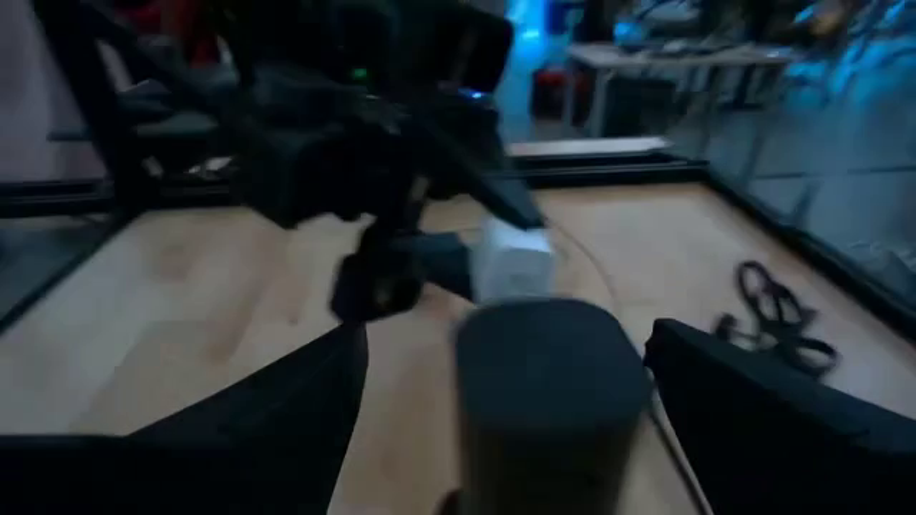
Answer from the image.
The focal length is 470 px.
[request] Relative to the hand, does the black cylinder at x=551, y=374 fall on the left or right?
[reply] I'm going with right.
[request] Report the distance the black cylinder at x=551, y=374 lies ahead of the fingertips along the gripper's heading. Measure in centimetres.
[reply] Looks like 1.5 centimetres.
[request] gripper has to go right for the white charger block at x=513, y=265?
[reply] yes
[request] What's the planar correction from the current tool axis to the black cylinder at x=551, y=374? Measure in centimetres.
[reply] You'd move 1.4 centimetres to the right and 2.0 centimetres down.
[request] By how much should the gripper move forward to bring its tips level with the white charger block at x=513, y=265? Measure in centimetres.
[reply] Still 8.7 centimetres.
